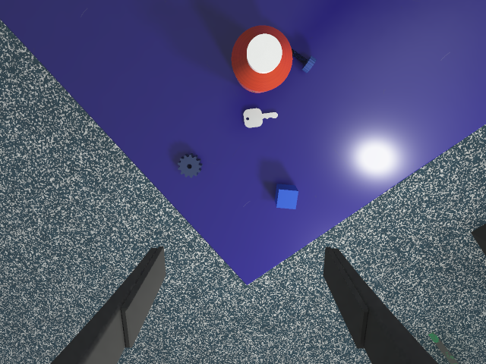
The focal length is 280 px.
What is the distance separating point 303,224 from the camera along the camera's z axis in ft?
1.395

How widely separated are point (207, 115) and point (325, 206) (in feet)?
0.697

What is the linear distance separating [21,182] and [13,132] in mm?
246

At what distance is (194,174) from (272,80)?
17.6cm

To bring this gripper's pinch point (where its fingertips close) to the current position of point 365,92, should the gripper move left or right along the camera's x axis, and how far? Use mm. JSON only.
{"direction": "right", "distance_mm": 159}

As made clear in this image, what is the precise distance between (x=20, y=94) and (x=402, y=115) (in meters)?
1.548

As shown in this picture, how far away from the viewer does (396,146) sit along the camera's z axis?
391 mm

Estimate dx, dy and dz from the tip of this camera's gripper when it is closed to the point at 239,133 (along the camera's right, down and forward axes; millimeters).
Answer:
(-5, -97, 275)

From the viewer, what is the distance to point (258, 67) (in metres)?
0.244

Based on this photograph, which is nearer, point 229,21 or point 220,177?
point 229,21

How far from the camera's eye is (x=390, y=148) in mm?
392

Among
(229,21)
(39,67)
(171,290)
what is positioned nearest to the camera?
(229,21)

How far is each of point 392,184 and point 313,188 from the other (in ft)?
0.368

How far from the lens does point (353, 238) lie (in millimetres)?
1472

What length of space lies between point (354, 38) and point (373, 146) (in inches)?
5.59

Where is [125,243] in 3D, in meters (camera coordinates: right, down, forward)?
(-0.620, 0.325, 1.493)

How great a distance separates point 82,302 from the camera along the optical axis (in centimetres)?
160.2

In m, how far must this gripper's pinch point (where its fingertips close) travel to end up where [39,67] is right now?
1.543

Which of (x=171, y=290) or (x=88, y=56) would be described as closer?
(x=88, y=56)

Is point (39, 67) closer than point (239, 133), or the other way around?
point (239, 133)

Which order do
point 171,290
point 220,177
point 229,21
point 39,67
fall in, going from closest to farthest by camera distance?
point 229,21
point 220,177
point 39,67
point 171,290

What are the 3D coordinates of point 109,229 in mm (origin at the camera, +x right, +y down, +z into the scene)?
(-689, 245, 1470)

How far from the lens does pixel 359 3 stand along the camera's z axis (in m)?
0.342

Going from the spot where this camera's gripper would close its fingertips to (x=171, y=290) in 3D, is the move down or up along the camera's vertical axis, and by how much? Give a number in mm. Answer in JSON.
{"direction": "down", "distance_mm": 566}

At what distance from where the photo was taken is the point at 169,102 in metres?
0.377

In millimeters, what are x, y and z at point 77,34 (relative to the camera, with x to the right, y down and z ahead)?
(-206, -184, 355)

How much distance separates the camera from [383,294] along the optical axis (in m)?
1.565
